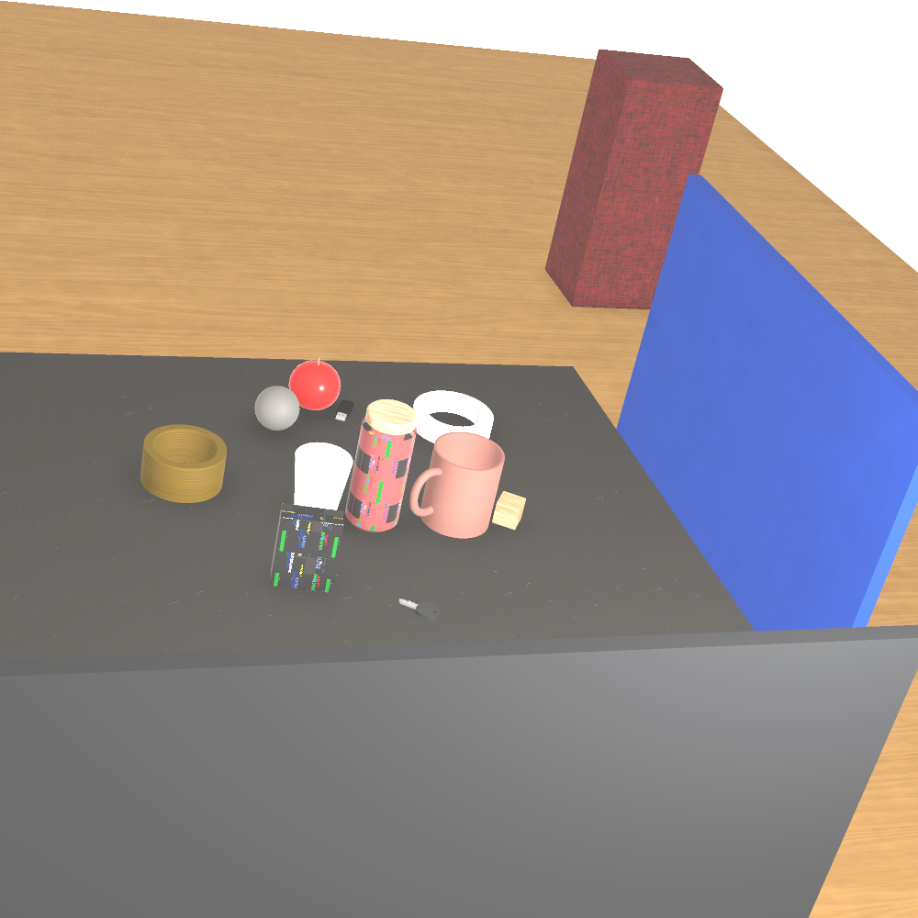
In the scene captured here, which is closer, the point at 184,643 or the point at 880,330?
the point at 184,643

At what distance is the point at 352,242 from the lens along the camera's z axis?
4.678 metres

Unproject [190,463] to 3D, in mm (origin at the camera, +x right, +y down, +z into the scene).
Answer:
(-326, 5, 1942)

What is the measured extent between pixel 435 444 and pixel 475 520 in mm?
103

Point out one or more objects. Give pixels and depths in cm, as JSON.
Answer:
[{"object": "jar", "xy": [381, 465], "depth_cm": 183.9}, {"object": "block", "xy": [509, 509], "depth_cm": 194.7}]

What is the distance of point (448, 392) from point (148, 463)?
474mm

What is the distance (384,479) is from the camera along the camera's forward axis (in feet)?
6.067

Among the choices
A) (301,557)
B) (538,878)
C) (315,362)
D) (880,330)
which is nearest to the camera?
(538,878)

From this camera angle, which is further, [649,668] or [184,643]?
[184,643]

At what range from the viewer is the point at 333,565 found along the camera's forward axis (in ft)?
5.767

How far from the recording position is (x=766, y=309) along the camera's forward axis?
205.4 centimetres

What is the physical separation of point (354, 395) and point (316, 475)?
346 millimetres

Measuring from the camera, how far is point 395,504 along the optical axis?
6.163 ft

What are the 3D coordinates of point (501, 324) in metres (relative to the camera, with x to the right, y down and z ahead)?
(0.118, -0.371, 4.412)

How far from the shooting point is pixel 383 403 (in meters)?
1.850

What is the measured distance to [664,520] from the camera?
6.705 feet

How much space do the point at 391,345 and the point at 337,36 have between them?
8.373 feet

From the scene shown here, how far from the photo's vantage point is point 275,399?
79.21 inches
